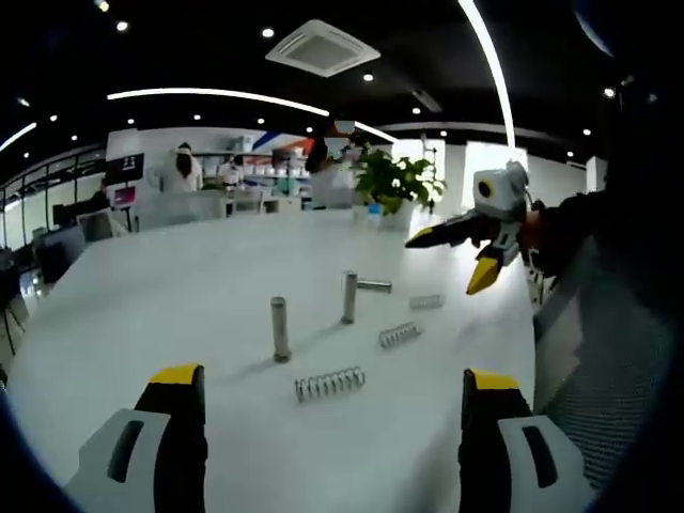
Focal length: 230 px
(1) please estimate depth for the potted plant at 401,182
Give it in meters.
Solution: That's 0.83 meters.
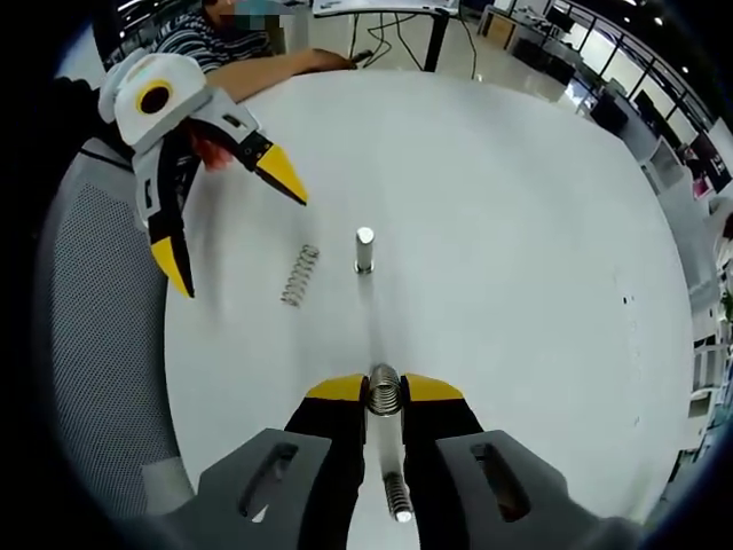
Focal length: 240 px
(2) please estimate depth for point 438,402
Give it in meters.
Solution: That's 0.08 meters.
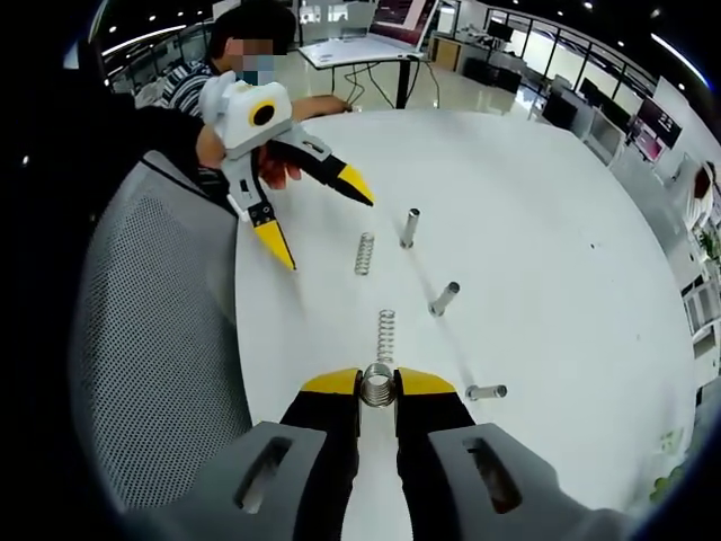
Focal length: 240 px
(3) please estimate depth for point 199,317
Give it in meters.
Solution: That's 0.21 meters.
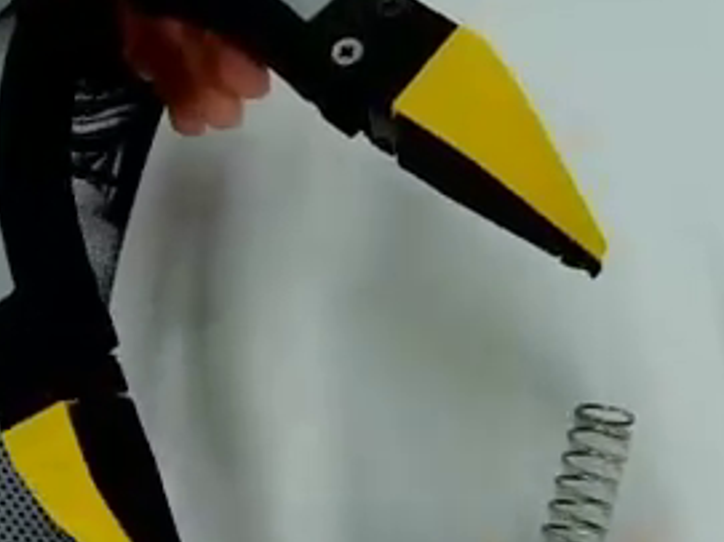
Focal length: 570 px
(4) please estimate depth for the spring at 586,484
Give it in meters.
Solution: That's 0.12 meters.
